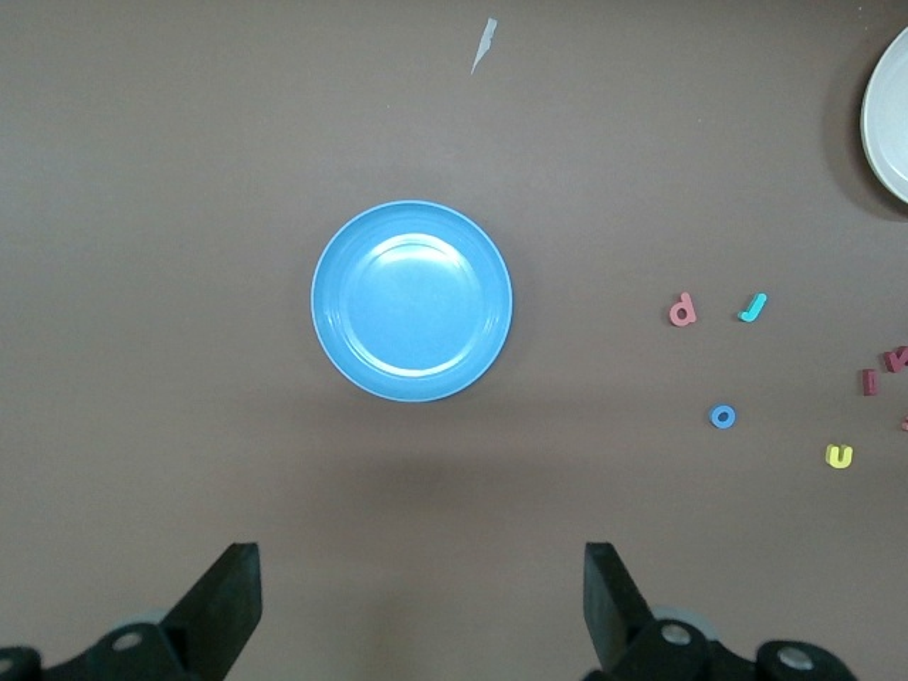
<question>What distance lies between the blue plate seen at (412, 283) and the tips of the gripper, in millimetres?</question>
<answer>approx. 410 millimetres</answer>
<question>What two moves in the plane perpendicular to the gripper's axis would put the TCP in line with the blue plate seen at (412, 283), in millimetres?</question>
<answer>37 millimetres to the left, then 92 millimetres up</answer>
